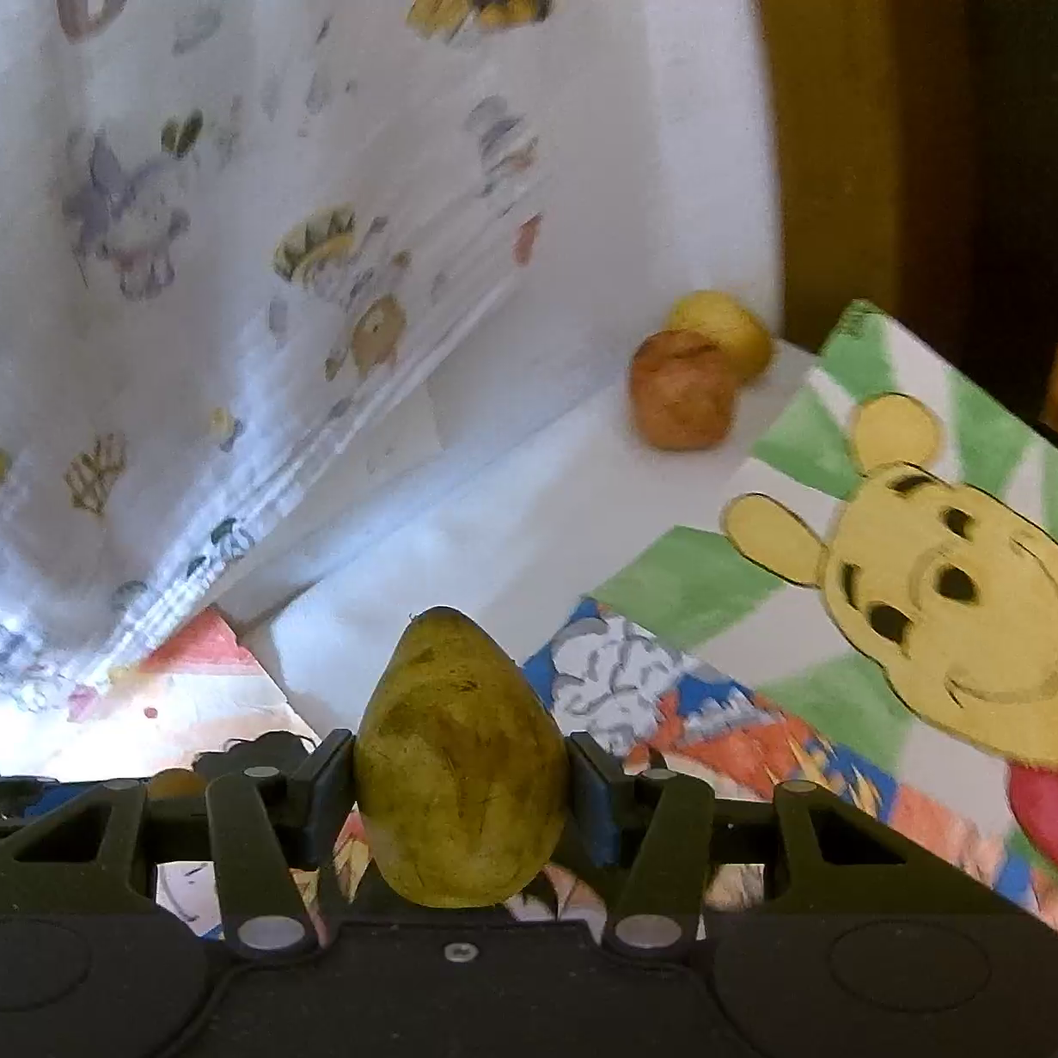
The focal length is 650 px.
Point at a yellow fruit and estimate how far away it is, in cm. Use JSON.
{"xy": [461, 761], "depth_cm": 11.1}
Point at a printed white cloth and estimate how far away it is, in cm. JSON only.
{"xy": [98, 273], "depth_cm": 17.4}
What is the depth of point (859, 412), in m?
0.29
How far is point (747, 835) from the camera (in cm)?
8.3
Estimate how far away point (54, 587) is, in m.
0.21
